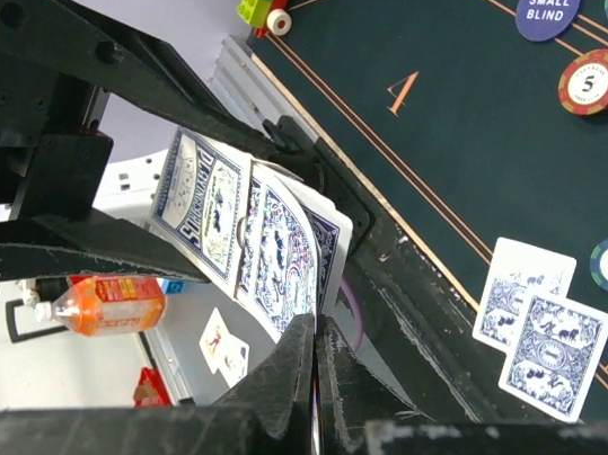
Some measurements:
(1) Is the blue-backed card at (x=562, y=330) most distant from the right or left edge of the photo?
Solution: left
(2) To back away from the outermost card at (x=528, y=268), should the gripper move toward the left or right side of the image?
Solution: left
